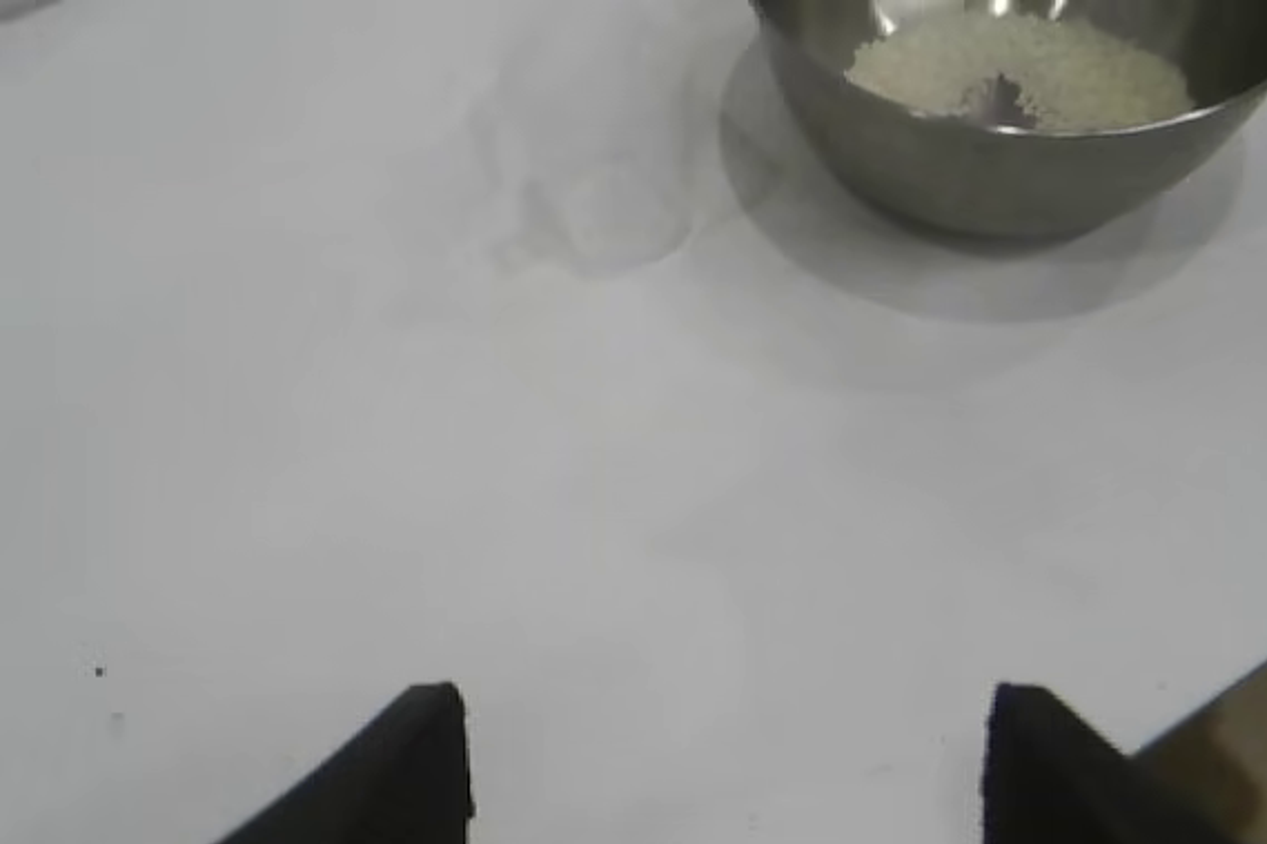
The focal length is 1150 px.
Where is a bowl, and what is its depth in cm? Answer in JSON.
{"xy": [967, 177], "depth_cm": 38.4}
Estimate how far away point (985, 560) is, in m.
0.38
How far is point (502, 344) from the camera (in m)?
0.43
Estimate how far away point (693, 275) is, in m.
0.45
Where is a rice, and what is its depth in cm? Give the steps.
Pixel: (1081, 79)
Opposite edges: (855, 54), (1188, 88)
Size in pixels = sqrt((1188 - 855)^2 + (88 - 54)^2) = 335 px
True size: about 13.8 cm
Depth = focal length * true size / size in pixels = 1150 * 13.8 / 335 = 47.4 cm
